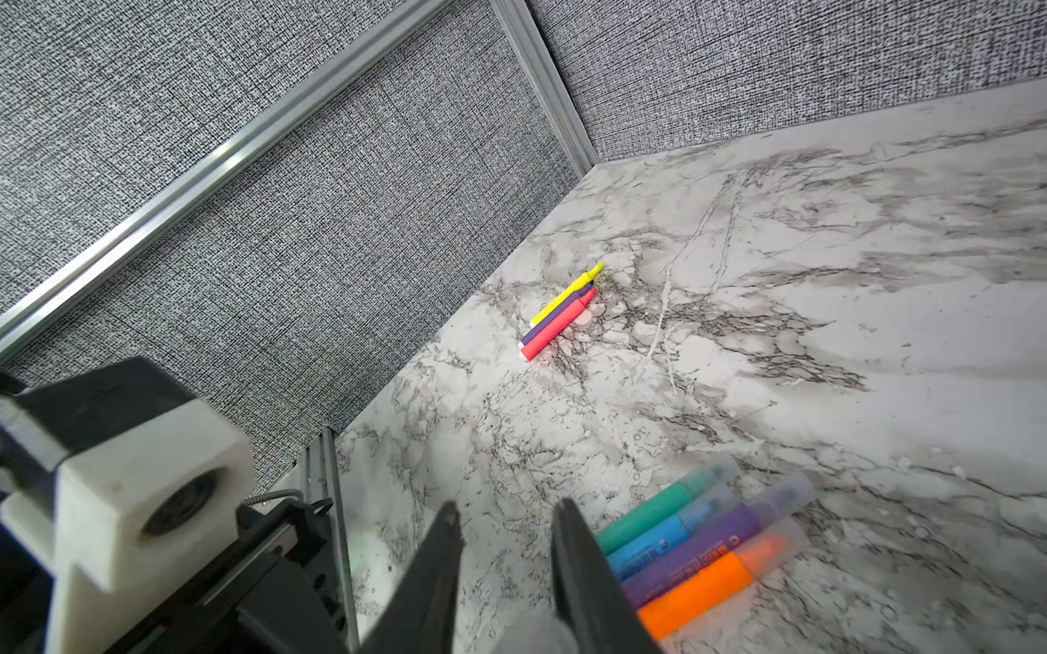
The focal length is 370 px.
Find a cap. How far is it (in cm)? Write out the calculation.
Location: (780, 541)
Edges: (744, 565), (801, 529)
Apparent span = √((801 − 744)² + (565 − 529)²) = 67 px
Actual span ≈ 3.5 cm
Depth = focal length × actual span / apparent span = 370 × 3.5 / 67 = 19.3 cm
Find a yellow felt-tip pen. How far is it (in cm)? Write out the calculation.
Location: (587, 278)
Edges: (530, 323), (603, 264)
Apparent span = √((603 − 530)² + (323 − 264)²) = 94 px
Actual span ≈ 12.1 cm
Depth = focal length × actual span / apparent span = 370 × 12.1 / 94 = 47.6 cm
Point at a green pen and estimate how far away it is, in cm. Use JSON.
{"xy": [721, 468], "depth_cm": 23.3}
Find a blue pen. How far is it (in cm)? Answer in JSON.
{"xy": [681, 525], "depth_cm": 22.7}
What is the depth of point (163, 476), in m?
0.085
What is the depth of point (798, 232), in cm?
33.7
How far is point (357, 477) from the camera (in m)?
0.494
